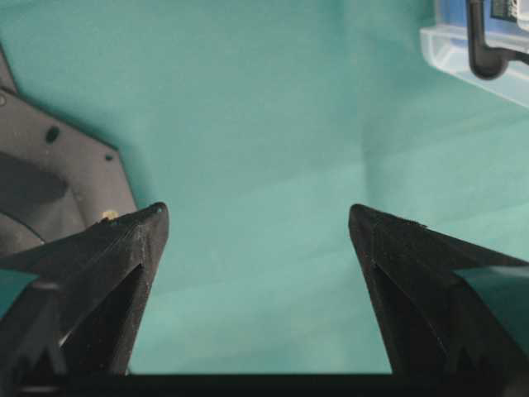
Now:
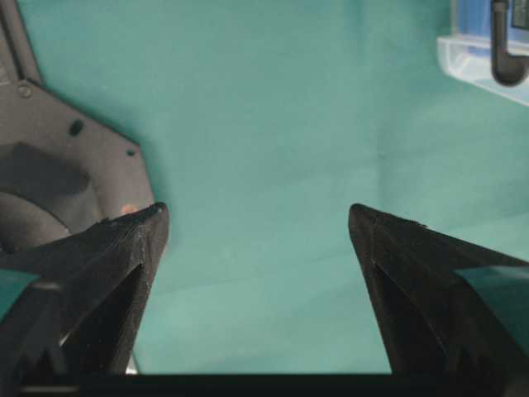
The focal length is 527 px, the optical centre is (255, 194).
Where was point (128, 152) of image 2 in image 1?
[106, 157]
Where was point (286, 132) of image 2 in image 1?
[268, 132]
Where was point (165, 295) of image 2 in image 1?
[153, 299]
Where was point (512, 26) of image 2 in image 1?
[492, 16]
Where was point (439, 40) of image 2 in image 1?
[421, 32]
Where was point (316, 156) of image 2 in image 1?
[300, 155]
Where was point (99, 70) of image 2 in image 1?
[74, 76]
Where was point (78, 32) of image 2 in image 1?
[50, 38]
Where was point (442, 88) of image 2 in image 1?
[427, 81]
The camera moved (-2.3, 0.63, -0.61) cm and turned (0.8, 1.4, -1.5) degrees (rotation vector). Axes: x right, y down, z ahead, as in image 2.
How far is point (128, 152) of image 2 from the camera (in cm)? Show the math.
Match in image 1: (106, 157)
Lens distortion: small
Without the rotation = (106, 157) rotated by (-0.8, -1.4, 1.5) degrees = (93, 160)
Shift in x = 93 - 128 = -35 px
Pixels from centre = 93 - 255 = -162 px
Depth = (focal length * move right - pixels from centre * move ahead) / shift = (527 * (-2.3) - (-162) * (-0.61)) / (-35) = (-1212.1 - 98.82) / (-35) = -1310.92 / (-35) = 37.5 cm
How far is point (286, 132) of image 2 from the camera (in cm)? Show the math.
Match in image 1: (268, 132)
Lens distortion: small
Without the rotation = (268, 132) rotated by (-0.8, -1.4, 1.5) degrees = (257, 140)
Shift in x = 257 - 286 = -29 px
Pixels from centre = 257 - 255 = 2 px
Depth = (focal length * move right - pixels from centre * move ahead) / shift = (527 * (-2.3) - 2 * (-0.61)) / (-29) = (-1212.1 - (-1.22)) / (-29) = -1210.88 / (-29) = 41.8 cm
